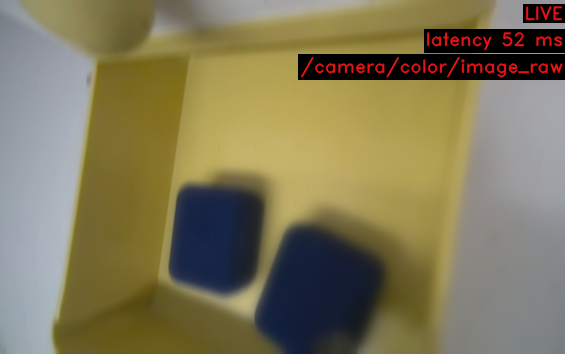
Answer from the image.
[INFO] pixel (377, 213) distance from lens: 12.2 centimetres
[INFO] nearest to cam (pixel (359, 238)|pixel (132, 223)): Pixel (359, 238)
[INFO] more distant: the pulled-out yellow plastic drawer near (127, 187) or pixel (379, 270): The pulled-out yellow plastic drawer near (127, 187)
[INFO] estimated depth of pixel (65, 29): 7.2 centimetres
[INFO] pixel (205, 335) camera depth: 16.2 centimetres
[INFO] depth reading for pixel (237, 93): 17.8 centimetres
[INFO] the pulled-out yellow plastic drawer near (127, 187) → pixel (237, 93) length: 9.2 centimetres
